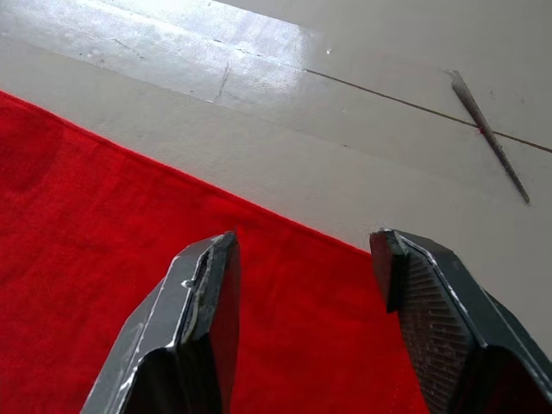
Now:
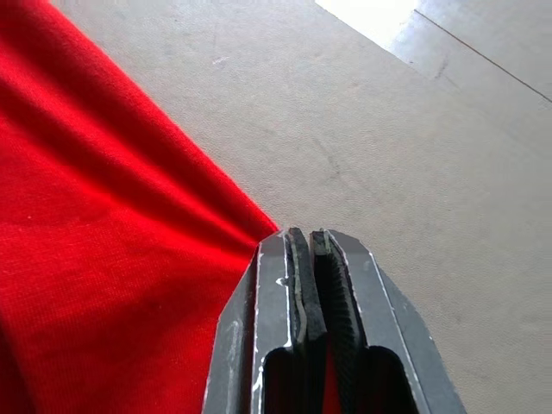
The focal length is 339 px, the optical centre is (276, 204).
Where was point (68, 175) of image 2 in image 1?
out of view
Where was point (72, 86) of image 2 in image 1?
out of view
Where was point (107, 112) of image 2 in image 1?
out of view
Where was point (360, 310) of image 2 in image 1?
on the gripper
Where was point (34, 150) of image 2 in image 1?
out of view
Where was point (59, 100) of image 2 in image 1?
out of view
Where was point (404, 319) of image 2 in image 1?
on the gripper
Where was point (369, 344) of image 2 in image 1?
on the gripper
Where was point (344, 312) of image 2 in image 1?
on the gripper
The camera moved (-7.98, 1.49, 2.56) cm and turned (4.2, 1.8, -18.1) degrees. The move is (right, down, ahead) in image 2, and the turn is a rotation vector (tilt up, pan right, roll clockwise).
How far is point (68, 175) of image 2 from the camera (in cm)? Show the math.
Same point in image 1: out of view, so can't triangulate
Depth ≈ 10.3 cm
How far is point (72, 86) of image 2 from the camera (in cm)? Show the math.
Same point in image 1: out of view, so can't triangulate
Depth ≈ 11.4 cm
